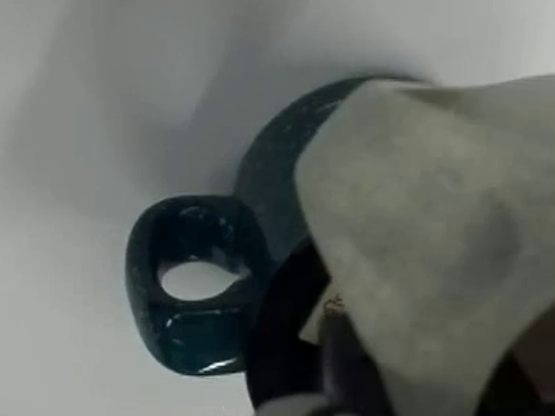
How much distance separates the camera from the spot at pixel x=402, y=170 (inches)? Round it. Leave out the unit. 7
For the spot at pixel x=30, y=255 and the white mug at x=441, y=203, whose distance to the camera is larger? spot at pixel x=30, y=255
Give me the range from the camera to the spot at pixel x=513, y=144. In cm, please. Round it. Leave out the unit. 17
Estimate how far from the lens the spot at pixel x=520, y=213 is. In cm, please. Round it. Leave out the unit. 15
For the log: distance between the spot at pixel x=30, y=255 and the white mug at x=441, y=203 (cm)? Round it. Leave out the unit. 22
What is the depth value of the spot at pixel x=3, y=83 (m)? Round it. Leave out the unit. 0.32
